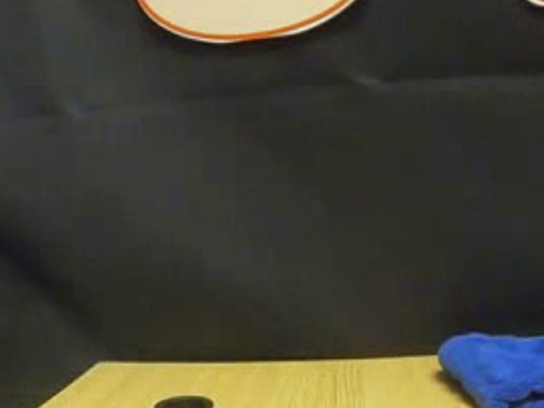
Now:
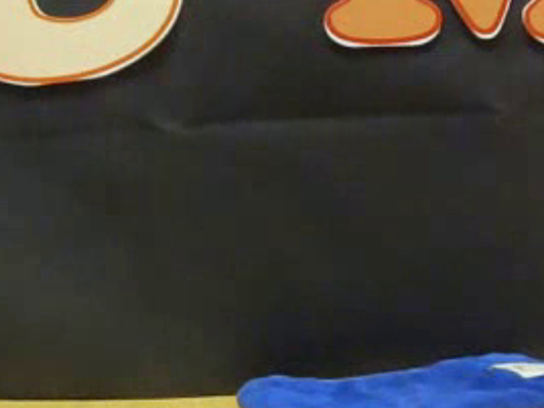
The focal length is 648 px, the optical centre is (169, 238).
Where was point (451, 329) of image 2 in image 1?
out of view
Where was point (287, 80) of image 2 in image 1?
[482, 38]
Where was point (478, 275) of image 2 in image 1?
out of view
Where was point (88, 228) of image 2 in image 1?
[292, 186]
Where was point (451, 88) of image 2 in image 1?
out of view
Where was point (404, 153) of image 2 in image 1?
out of view
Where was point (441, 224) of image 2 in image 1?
out of view
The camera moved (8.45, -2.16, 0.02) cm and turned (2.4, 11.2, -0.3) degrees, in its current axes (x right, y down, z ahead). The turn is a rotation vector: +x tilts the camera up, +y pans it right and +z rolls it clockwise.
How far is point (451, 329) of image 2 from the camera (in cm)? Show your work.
In image 1: out of view, so can't triangulate
Estimated depth: about 66.4 cm
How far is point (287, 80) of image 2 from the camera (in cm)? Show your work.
In image 1: (482, 38)
Lens distortion: too large to triangulate
Estimated depth: about 64.8 cm
